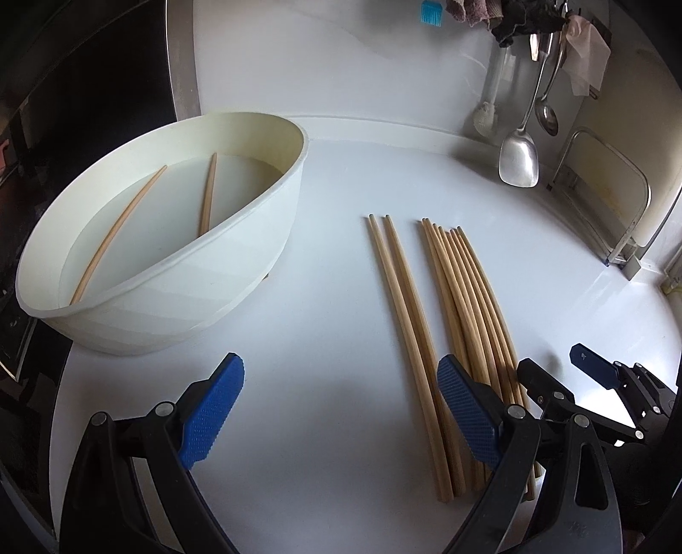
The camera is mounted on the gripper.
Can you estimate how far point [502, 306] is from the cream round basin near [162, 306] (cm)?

23.6 cm or so.

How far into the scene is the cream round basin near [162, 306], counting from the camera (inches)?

Maybe 4.0 in.

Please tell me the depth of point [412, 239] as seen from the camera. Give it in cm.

Depth: 23.0 cm.

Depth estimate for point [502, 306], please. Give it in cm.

Somewhere near 18.9 cm.

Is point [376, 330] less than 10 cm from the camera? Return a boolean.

false

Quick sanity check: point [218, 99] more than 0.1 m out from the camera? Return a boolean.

true

